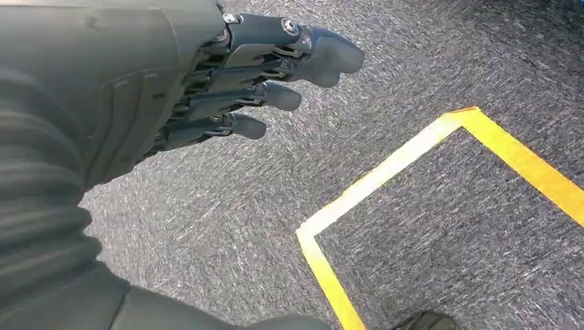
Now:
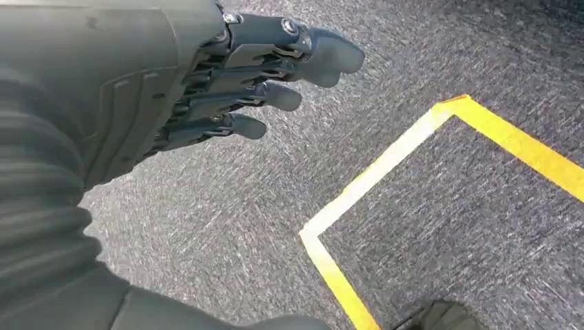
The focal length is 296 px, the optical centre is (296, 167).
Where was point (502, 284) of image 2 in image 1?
[493, 302]
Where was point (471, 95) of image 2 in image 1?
[481, 107]
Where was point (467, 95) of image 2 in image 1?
[477, 107]
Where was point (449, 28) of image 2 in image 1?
[465, 35]
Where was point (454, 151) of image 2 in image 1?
[458, 164]
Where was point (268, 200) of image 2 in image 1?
[268, 195]
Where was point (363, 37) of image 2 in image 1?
[377, 37]
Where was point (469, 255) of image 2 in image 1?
[463, 269]
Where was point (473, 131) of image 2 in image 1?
[479, 145]
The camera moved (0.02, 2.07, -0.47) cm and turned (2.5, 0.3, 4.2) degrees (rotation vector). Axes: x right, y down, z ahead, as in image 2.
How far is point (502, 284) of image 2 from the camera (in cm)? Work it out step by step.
Match in image 1: (493, 302)
Lens distortion: small
With the camera's turn undone = (493, 302) rotated by (-2.5, -0.3, -4.2) degrees = (505, 302)
Shift in y = 302 − 284 = 18 px
Pixels from centre = 302 − 167 = 135 px
Depth = (focal length × move down − pixels from centre × move ahead) / shift = (296 × 2.07 − 135 × (-0.47)) / 18 = (612.72 − (-63.45)) / 18 = 676.17 / 18 = 37.6 cm
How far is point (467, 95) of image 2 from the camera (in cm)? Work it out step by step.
Match in image 1: (477, 107)
Lens distortion: small
With the camera's turn undone = (477, 107) rotated by (-2.5, -0.3, -4.2) degrees = (469, 108)
Shift in y = 108 − 95 = 13 px
Pixels from centre = 108 − 167 = -59 px
Depth = (focal length × move down − pixels from centre × move ahead) / shift = (296 × 2.07 − (-59) × (-0.47)) / 13 = (612.72 − 27.73) / 13 = 584.99 / 13 = 45.0 cm
